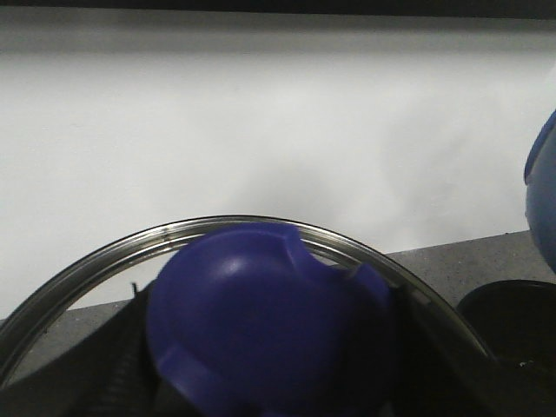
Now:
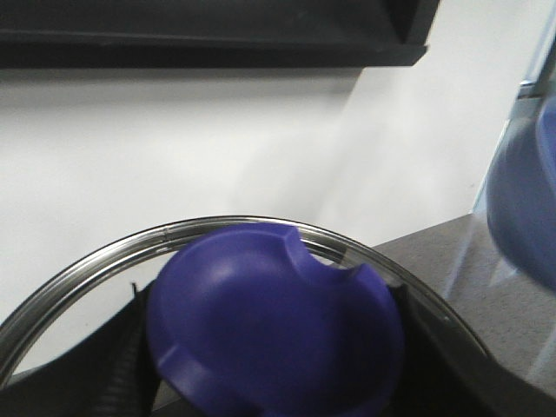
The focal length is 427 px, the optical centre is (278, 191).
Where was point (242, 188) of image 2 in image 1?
[429, 147]
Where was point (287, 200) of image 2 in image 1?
[471, 165]
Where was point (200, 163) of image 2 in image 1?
[394, 118]
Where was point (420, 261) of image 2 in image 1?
out of view
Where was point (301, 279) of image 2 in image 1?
moved
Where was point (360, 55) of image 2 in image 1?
out of view
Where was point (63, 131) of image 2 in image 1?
[289, 78]
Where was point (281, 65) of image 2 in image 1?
[511, 16]
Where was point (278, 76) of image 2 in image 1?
[490, 30]
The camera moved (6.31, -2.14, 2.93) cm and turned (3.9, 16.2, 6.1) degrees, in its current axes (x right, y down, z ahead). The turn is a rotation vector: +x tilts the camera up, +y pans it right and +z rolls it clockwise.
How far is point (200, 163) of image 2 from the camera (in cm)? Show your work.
Match in image 1: (394, 118)
Lens distortion: small
Without the rotation = (394, 118) rotated by (-3.9, -16.2, -6.1) degrees = (264, 145)
Parallax in x = 264 - 200 = 64 px
Pixels from centre = 264 - 278 = -14 px
Depth = (focal length · move right - pixels from centre · move ahead) / parallax = (427 · 6.31 - (-14) · 2.93) / 64 = (2694.37 - (-41.02)) / 64 = 2735.39 / 64 = 42.7 cm
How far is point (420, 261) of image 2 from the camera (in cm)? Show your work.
Match in image 1: out of view, so can't triangulate
Depth ≈ 66.6 cm
